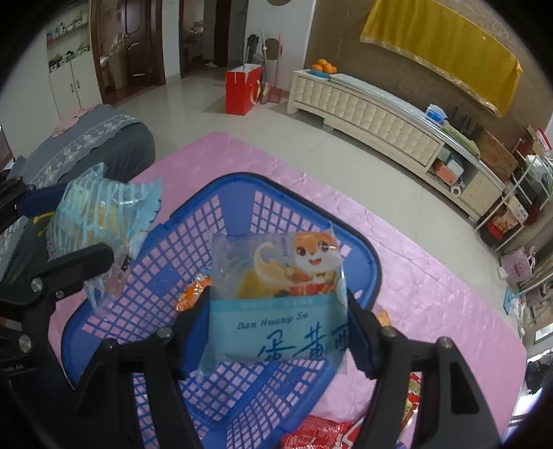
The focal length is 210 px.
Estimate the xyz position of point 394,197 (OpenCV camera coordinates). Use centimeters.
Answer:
(67.9, -21.6, 108.1)

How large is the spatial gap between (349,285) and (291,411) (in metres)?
0.121

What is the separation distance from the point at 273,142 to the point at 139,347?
1319 mm

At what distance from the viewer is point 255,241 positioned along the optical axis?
114mm

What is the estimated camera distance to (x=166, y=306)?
8.10 inches

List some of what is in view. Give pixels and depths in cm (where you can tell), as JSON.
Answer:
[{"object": "basket", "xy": [311, 207], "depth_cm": 18.6}, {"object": "cartoon fox", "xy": [314, 257], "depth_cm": 10.8}, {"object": "orange snack", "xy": [194, 294]}, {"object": "striped packet", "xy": [100, 221], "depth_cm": 8.0}]

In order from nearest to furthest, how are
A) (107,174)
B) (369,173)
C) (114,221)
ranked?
(114,221)
(107,174)
(369,173)

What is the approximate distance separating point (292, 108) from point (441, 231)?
138.2 centimetres

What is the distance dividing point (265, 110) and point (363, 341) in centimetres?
178.0

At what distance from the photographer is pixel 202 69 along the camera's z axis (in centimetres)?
236.7

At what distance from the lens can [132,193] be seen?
0.303 ft

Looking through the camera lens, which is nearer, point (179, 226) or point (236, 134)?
point (179, 226)

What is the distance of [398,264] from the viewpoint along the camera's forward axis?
0.314m

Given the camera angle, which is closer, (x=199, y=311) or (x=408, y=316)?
(x=199, y=311)

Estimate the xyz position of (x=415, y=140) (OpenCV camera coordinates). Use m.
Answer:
(0.891, -0.610, 1.050)

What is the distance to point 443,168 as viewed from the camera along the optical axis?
104.1 centimetres

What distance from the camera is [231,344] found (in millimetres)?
88

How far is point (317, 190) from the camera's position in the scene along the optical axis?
385 millimetres
